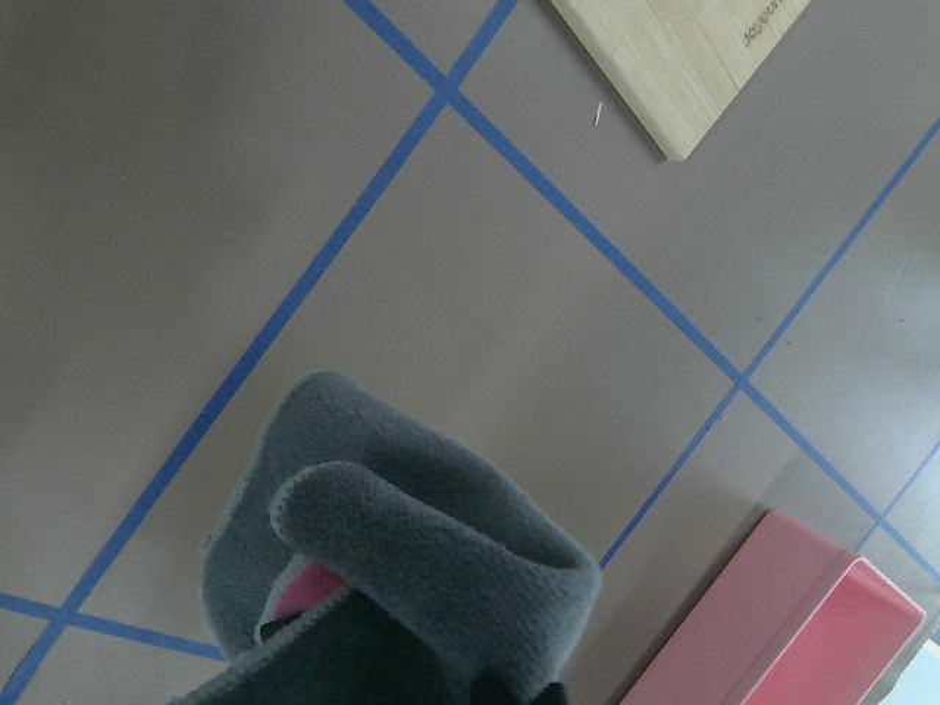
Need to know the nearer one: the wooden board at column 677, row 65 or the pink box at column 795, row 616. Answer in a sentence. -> The wooden board at column 677, row 65 and the pink box at column 795, row 616 differ in depth, and the closer of them is the wooden board.
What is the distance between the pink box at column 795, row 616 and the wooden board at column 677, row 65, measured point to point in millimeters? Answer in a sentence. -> Taking depth into account, the pink box at column 795, row 616 and the wooden board at column 677, row 65 are 516 millimetres apart.
